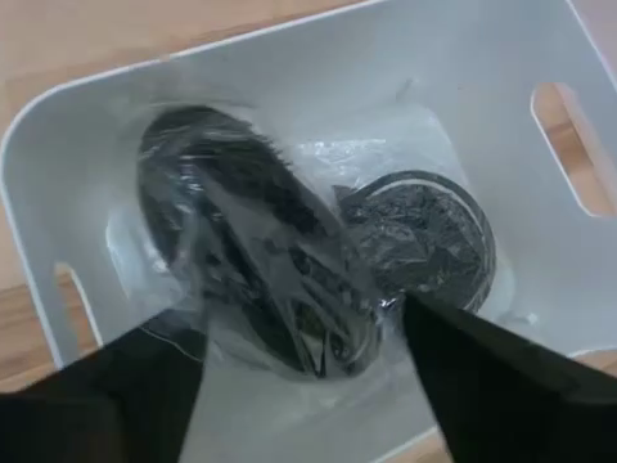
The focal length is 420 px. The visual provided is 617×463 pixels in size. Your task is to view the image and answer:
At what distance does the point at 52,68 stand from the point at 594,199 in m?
0.289

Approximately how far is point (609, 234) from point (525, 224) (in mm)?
36

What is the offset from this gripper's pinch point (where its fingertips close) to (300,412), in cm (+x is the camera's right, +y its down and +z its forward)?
(-0.5, 5.8, 7.0)

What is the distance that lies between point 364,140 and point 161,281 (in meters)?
0.119

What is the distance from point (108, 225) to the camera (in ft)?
0.566

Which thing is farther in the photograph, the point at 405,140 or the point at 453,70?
the point at 405,140

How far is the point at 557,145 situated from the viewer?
24.4 cm

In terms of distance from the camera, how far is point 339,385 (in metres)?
0.185

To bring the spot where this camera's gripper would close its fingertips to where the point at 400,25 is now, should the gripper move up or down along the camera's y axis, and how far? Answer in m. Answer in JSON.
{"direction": "up", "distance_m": 0.092}

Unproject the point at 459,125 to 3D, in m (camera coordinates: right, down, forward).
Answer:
(0.075, -0.053, 0.214)

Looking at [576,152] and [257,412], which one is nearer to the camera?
[257,412]

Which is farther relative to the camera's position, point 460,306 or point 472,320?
point 460,306

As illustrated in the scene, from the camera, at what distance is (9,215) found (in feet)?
0.316

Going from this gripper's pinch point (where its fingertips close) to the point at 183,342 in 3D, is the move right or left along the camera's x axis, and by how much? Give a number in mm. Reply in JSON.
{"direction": "left", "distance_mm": 26}

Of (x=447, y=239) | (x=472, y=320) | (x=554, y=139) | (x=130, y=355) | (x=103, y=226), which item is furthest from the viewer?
(x=554, y=139)

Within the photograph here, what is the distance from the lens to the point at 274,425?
0.580ft

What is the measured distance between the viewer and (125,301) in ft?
0.551

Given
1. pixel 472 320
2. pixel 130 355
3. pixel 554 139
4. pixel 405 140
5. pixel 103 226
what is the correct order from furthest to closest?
pixel 554 139
pixel 405 140
pixel 103 226
pixel 472 320
pixel 130 355

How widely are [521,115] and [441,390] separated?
0.139 m

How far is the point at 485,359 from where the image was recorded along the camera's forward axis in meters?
0.076

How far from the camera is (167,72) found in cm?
11.9

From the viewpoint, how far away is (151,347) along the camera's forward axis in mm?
69

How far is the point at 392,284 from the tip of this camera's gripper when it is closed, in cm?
8.2

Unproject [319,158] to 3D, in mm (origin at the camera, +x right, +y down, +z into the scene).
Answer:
(5, -35, 204)

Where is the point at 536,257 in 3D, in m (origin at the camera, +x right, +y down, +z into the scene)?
(0.106, 0.012, 0.201)

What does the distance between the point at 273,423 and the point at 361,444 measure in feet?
0.137

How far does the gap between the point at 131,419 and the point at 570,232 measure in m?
0.186
